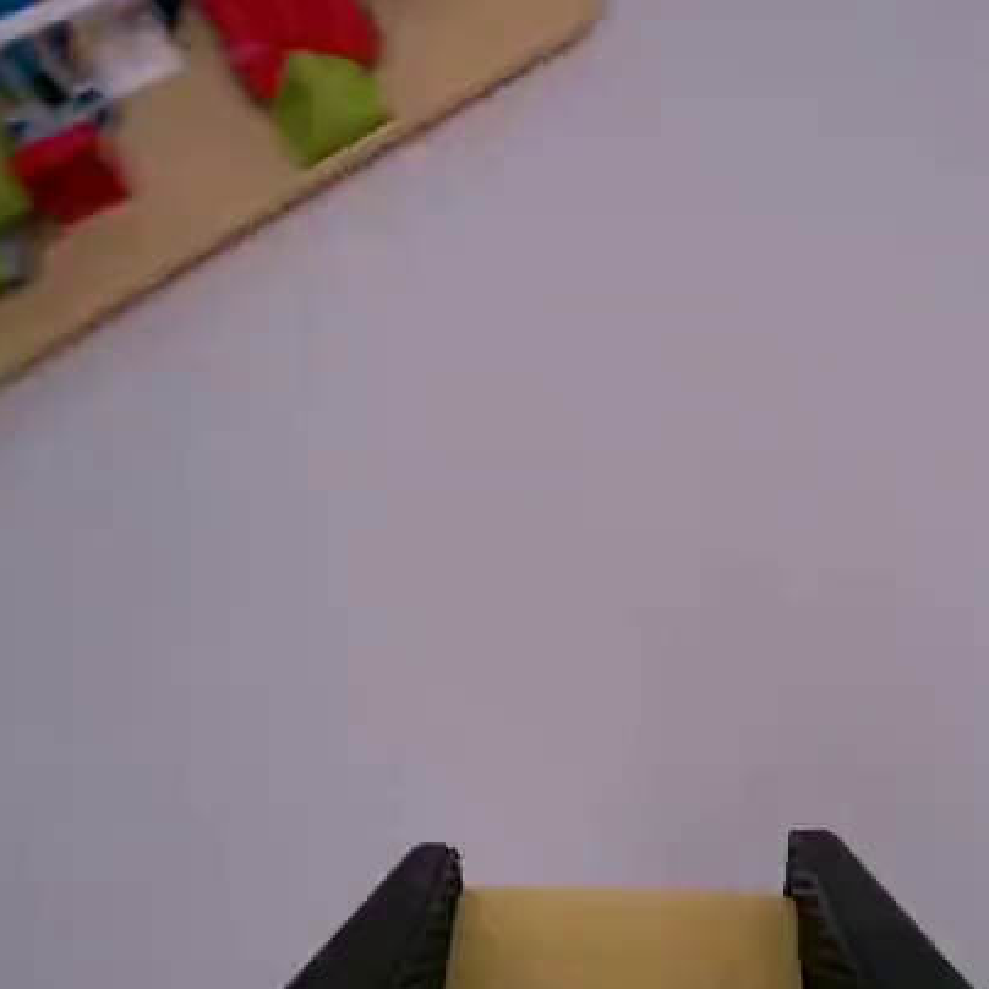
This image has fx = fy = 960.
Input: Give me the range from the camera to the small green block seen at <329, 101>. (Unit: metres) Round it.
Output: ~0.37 metres.
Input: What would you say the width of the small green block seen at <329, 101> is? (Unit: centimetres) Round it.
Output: ~4 centimetres.
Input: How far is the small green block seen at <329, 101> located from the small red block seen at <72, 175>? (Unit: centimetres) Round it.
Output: ~11 centimetres.
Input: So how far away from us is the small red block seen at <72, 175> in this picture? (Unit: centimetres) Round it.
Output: ~38 centimetres.
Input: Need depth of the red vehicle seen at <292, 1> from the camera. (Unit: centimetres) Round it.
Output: ~39 centimetres.
